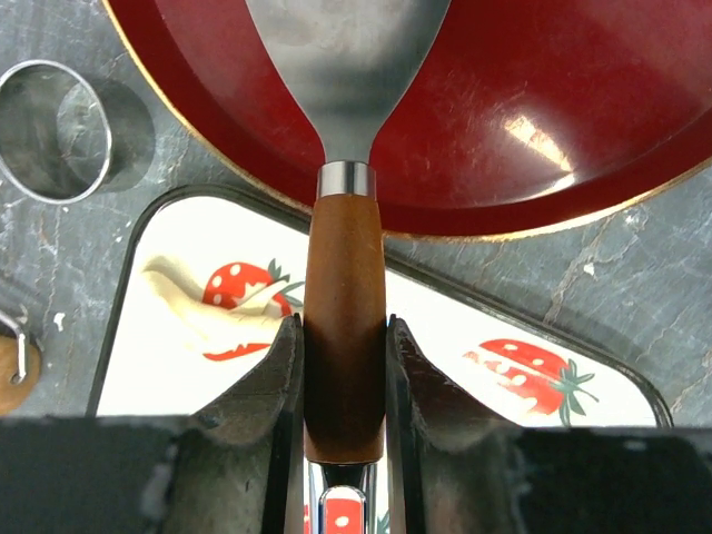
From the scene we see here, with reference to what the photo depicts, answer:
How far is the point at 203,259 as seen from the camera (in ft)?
0.78

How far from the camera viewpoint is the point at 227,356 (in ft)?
0.82

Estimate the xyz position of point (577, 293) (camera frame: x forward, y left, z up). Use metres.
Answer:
(0.213, -0.099, -0.012)

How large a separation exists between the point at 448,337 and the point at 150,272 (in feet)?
0.47

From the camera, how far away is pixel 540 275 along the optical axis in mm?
215

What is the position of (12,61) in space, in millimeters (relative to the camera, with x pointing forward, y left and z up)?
(237, 169, 101)

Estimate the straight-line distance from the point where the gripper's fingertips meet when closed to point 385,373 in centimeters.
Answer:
2.2

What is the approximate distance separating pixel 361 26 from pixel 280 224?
0.12 meters

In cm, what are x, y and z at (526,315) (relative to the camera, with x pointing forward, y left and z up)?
(22.0, -7.8, -2.2)

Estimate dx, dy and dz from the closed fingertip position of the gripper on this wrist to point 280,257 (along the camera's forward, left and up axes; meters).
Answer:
(0.082, 0.035, 0.023)

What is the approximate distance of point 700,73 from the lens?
0.18 meters

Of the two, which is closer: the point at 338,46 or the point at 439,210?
the point at 338,46

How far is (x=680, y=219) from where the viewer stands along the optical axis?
0.20 metres

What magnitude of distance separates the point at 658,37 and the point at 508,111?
60 millimetres

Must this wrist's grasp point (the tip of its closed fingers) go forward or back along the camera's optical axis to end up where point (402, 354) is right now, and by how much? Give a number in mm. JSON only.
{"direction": "back", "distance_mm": 35}

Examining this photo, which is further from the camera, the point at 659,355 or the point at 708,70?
the point at 659,355

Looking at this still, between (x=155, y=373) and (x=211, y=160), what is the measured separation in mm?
119

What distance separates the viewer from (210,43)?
0.21m

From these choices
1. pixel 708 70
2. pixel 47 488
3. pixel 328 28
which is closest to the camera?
pixel 47 488

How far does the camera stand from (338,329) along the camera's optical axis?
0.412ft

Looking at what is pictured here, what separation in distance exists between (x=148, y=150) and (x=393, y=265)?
132mm

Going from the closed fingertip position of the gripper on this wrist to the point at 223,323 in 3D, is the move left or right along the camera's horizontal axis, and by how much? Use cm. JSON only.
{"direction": "left", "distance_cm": 6.3}

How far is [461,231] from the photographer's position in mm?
193

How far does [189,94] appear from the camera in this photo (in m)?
0.21

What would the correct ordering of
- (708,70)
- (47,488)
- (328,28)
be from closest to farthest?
(47,488)
(328,28)
(708,70)

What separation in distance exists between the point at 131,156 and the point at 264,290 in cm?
8.8

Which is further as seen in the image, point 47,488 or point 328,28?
point 328,28
